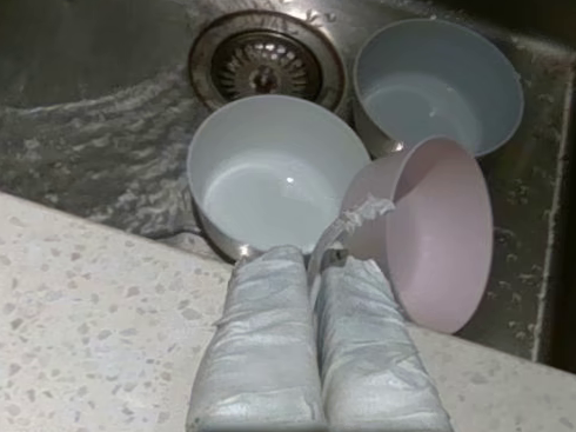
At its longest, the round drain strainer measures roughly 11.6 centimetres.
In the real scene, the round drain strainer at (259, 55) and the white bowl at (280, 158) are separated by 9.8 centimetres, point to point.
